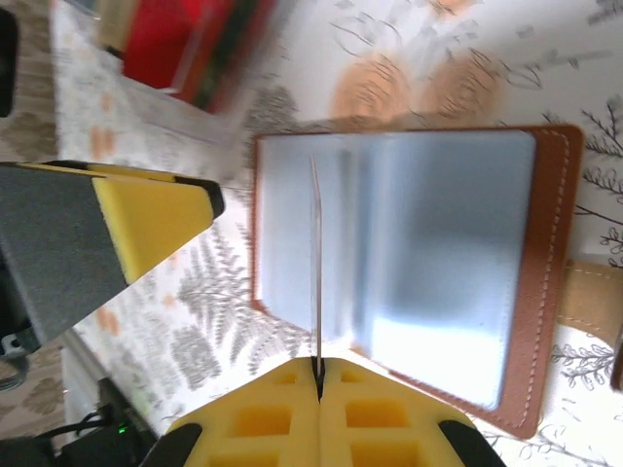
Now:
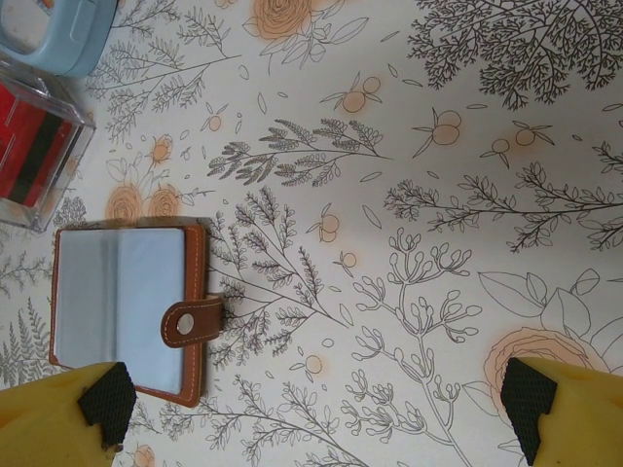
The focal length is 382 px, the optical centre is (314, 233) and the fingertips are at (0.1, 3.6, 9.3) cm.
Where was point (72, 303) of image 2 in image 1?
[286, 237]
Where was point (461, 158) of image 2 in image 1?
out of view
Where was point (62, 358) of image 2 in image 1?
[275, 307]
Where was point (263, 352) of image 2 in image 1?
out of view
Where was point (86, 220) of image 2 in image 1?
[296, 120]
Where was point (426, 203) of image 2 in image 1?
out of view
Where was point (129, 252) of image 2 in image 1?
[400, 170]
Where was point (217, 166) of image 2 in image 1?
out of view
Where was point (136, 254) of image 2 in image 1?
[415, 174]
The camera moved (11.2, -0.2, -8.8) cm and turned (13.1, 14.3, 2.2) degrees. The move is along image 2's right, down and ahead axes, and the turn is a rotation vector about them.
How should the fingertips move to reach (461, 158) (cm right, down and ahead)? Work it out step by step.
In image 1: out of view, so can't triangulate
Depth by eye: about 15.9 cm
Right of the camera = (x - centre x) * depth / focal length = (461 - 314) * 15.9 / 382 = 6.1 cm
Down from the camera = (y - centre y) * depth / focal length = (158 - 233) * 15.9 / 382 = -3.1 cm
From the fingertips = (right, down, depth) - fingertips = (6.1, -3.1, 15.9) - (0.1, 3.6, 9.3) = (6.0, -6.7, 6.6) cm
Is that point where the fingertips would close? no
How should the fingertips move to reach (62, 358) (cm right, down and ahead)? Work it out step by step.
In image 1: (275, 307)
Lens distortion: small
Without the rotation = (275, 307) rotated by (-13.1, -14.3, -2.2) degrees = (171, 416)
Disparity in x = 171 - 62 = 109 px
Pixels from centre = 171 - 314 = -143 px
Depth = (focal length * move right - pixels from centre * move ahead) / disparity = (382 * 11.2 - (-143) * (-8.8)) / 109 = (4278.4 - 1258.4) / 109 = 3020 / 109 = 27.7 cm
Right of the camera: about -18.6 cm
Down from the camera: about 9.2 cm
From the fingertips = (right, down, depth) - fingertips = (-18.6, 9.2, 27.7) - (0.1, 3.6, 9.3) = (-18.7, 5.6, 18.4) cm
Is that point where the fingertips would close? no
